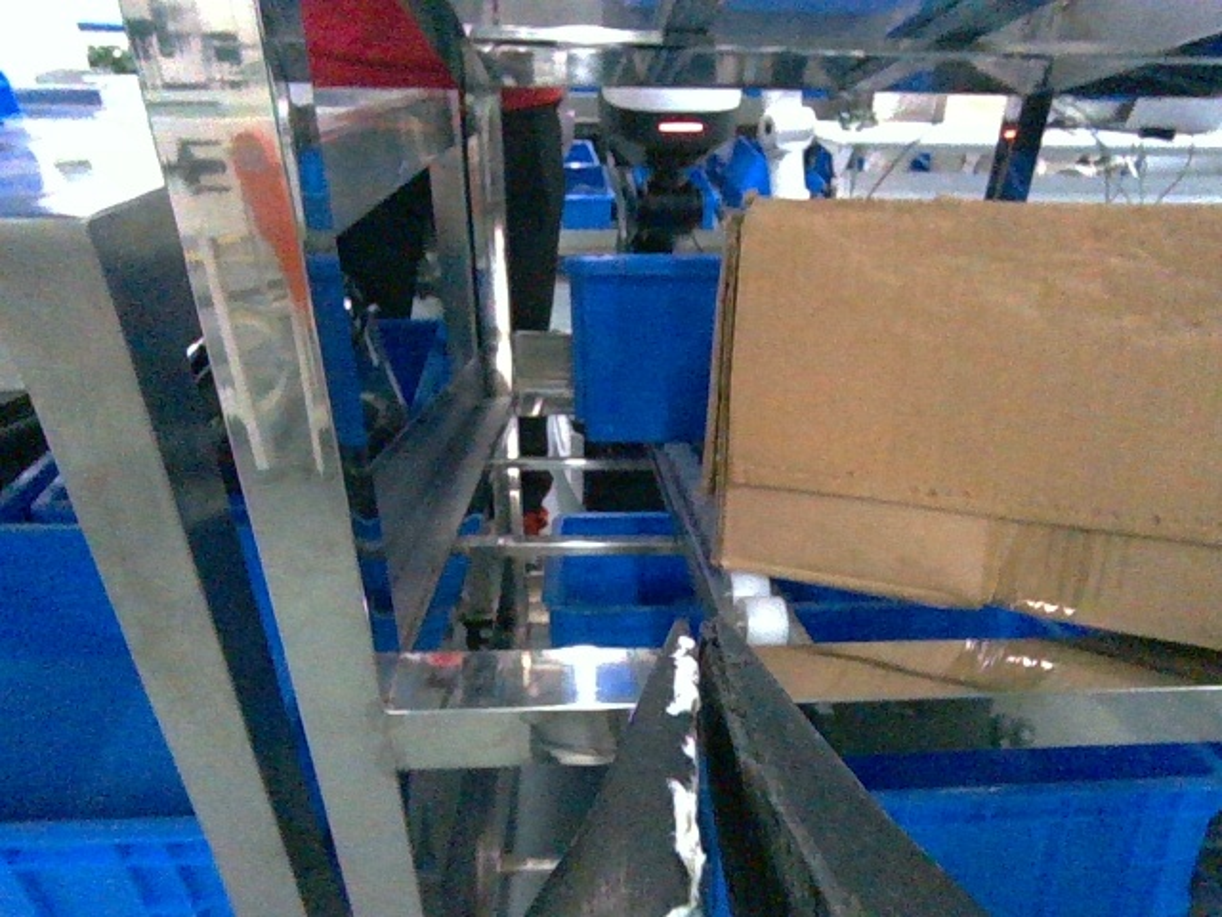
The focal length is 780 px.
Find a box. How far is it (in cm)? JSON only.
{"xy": [965, 405], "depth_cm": 37.3}
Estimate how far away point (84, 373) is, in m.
0.248
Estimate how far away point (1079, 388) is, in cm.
35.5
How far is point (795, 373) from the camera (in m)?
0.393
